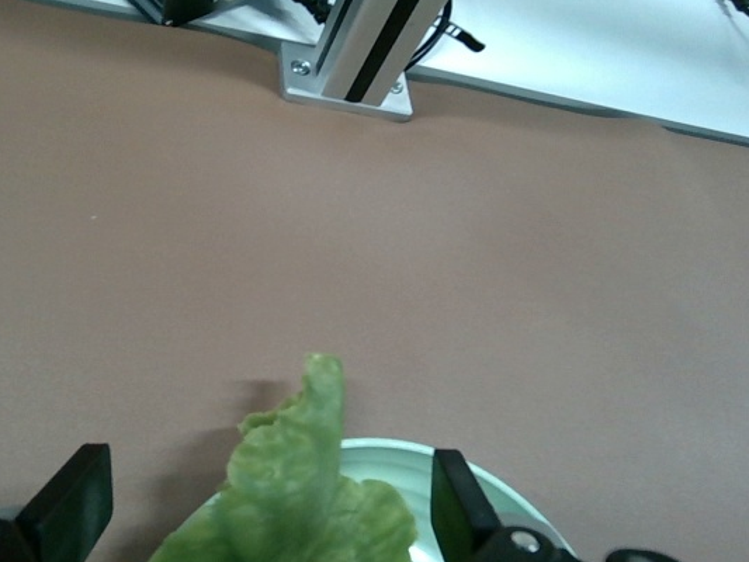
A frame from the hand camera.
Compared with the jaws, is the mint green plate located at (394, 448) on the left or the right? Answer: right
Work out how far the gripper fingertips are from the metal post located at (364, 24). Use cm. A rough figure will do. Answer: approximately 21 cm
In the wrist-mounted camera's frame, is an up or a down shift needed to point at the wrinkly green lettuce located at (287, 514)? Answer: down
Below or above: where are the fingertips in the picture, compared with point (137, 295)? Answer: below
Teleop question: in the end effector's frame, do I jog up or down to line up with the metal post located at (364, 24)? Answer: up
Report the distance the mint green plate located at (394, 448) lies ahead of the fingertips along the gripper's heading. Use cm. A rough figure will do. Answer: approximately 4 cm
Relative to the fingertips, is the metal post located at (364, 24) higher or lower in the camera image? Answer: higher
